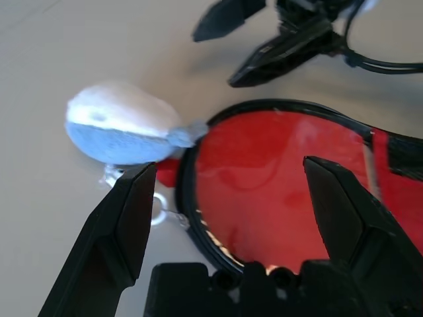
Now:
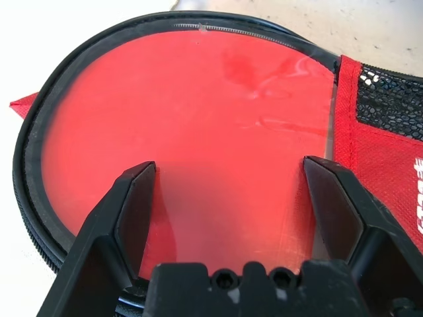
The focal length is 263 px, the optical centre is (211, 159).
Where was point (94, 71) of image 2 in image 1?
[212, 160]
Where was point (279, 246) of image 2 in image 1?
hidden
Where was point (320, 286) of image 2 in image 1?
on the gripper
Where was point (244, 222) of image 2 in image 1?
hidden
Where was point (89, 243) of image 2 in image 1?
on the gripper
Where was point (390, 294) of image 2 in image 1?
on the gripper
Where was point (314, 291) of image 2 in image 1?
on the gripper
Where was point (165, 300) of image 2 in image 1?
on the gripper
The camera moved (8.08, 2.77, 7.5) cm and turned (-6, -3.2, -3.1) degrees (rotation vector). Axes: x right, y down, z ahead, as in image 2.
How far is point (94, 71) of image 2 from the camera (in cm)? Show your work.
In image 1: (212, 160)
Lens distortion: small
Corrected for the turn = (212, 160) rotated by (6, 3.2, 3.1) degrees = (227, 133)
Disparity in x = 227 - 94 = 133 px
Pixels from centre = 227 - 211 = 16 px
Depth = (focal length · move right - pixels from centre · move ahead) / disparity = (263 · 8.08 - 16 · 7.5) / 133 = (2125.04 - 120) / 133 = 2005.04 / 133 = 15.1 cm
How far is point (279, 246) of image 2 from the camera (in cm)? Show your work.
In image 1: hidden, so can't triangulate
Depth ≈ 10.8 cm
